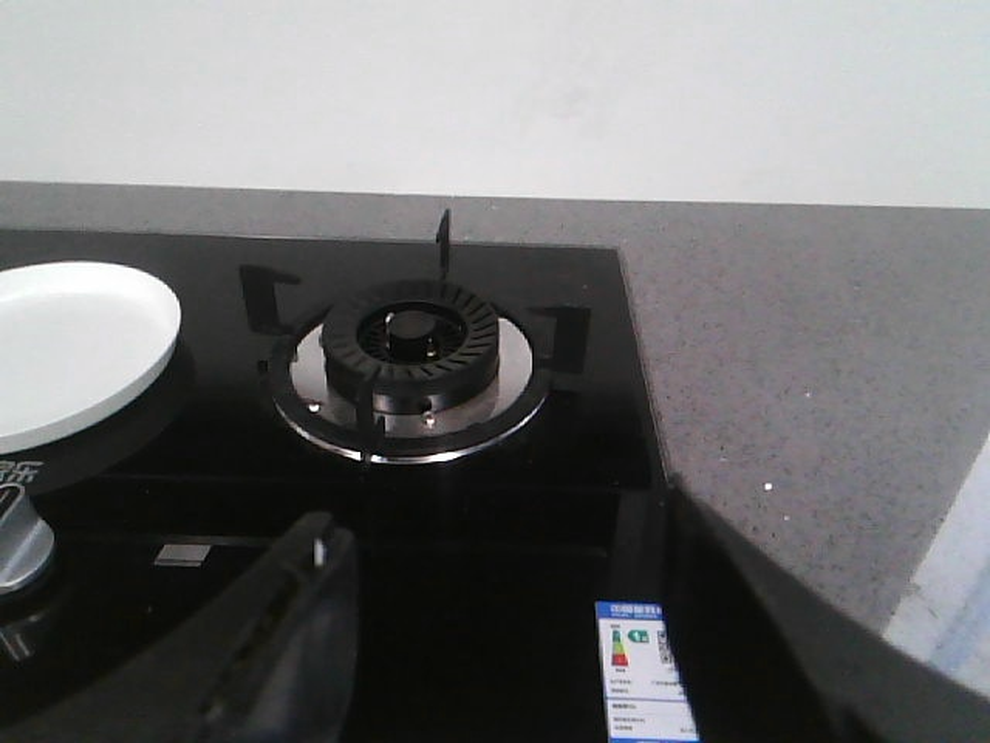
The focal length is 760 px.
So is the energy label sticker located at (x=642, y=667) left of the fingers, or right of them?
Right
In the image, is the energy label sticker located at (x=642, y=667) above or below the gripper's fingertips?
Below
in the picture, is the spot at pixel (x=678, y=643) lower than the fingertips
Yes
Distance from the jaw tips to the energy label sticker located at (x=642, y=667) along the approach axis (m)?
0.160 meters
